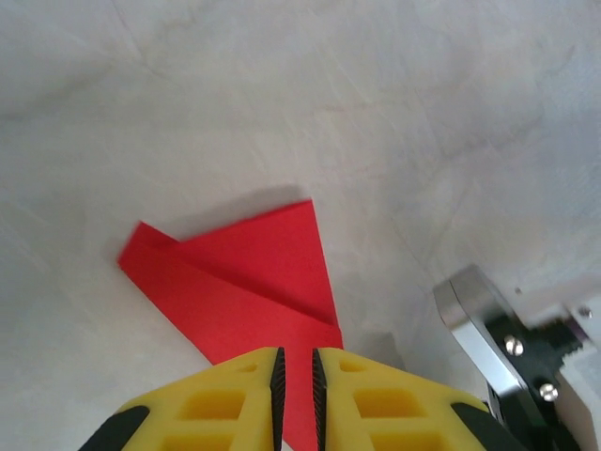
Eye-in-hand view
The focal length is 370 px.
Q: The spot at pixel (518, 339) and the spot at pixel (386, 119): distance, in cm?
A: About 12.2 centimetres
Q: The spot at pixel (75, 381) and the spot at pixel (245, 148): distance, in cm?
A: About 10.0 centimetres
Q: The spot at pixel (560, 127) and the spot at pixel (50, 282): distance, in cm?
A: About 39.3 centimetres
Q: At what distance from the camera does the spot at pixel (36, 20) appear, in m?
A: About 0.108 metres
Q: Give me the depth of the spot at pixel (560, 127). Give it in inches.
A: About 12.8 inches
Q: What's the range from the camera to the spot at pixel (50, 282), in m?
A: About 0.111 metres
